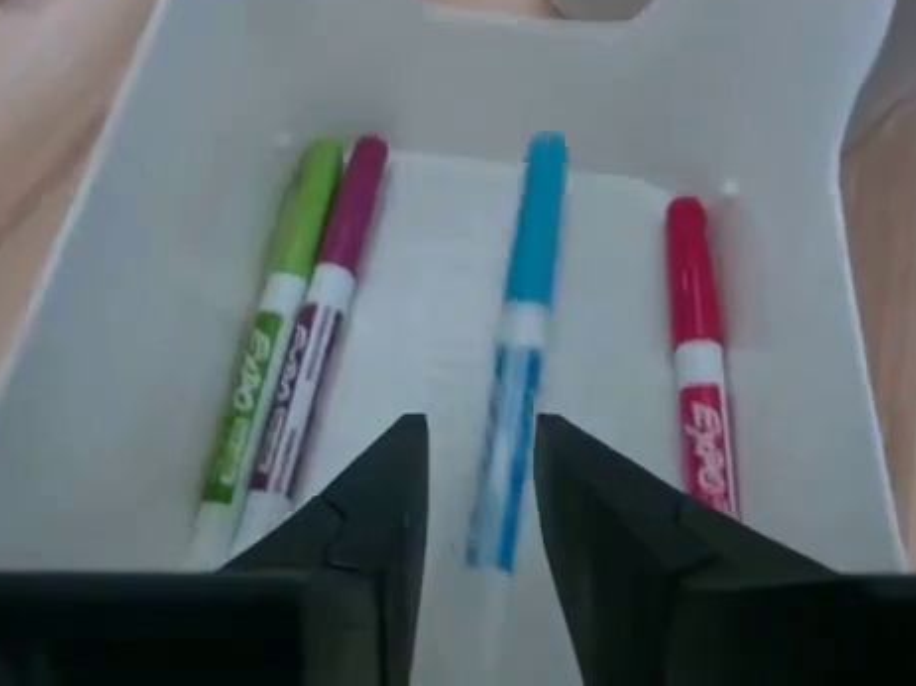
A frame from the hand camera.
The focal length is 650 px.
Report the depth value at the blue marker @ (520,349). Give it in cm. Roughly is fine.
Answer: Estimated at 16 centimeters.
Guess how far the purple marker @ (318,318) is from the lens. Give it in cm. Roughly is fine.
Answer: That's 16 centimeters.
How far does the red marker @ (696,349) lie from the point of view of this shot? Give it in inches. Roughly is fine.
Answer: The depth is 6 inches.
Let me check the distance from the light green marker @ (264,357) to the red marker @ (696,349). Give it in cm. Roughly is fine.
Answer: About 11 centimeters.
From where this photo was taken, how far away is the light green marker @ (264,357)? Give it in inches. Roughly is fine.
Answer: 6 inches, roughly.
